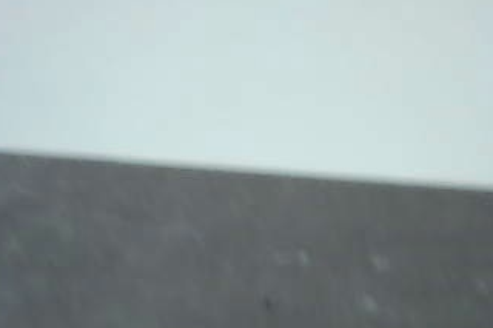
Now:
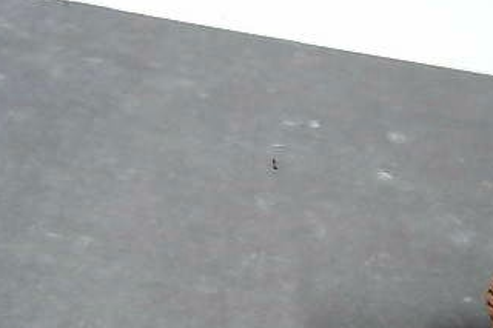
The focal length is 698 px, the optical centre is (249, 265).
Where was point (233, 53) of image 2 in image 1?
[226, 193]
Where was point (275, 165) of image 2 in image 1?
[268, 305]
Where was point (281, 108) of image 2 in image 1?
[271, 245]
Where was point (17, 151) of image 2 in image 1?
[33, 318]
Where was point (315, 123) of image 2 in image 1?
[304, 258]
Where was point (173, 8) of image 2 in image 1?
[169, 156]
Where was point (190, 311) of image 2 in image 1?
out of view
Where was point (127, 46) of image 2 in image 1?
[128, 198]
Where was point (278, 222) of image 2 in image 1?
out of view
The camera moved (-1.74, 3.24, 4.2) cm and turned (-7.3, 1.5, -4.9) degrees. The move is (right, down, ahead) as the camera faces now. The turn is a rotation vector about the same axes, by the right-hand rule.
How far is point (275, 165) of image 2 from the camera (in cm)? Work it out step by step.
Same point in image 1: (268, 305)
Lens distortion: small
Without the rotation = (268, 305) rotated by (7.3, -1.5, 4.9) degrees = (250, 217)
Disparity in y = 217 − 165 = 52 px
Pixels from centre = 217 − 265 = -48 px
Depth = (focal length × move down − pixels from centre × move ahead) ÷ disparity = (698 × 3.24 − (-48) × 4.2) ÷ 52 = (2261.52 − (-201.6)) ÷ 52 = 2463.12 ÷ 52 = 47.4 cm
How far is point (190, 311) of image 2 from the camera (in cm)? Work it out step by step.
Same point in image 1: out of view, so can't triangulate
Depth by eye ≈ 33.6 cm
